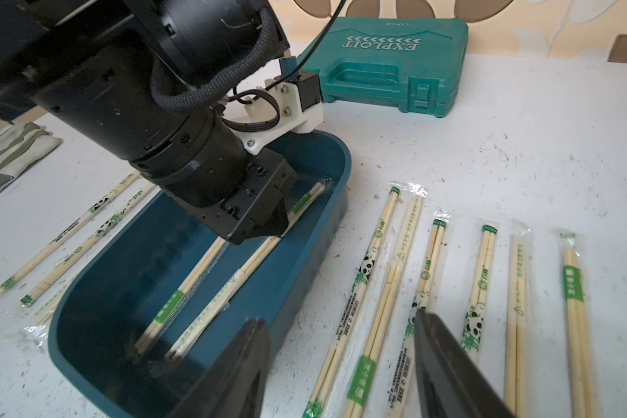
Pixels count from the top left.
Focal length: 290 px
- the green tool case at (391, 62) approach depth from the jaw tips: 0.367m
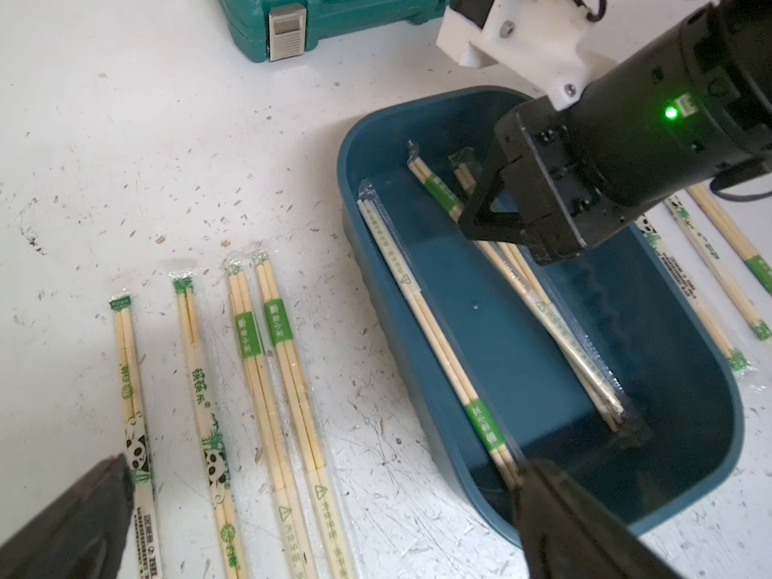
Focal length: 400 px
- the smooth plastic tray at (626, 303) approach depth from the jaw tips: 0.151m
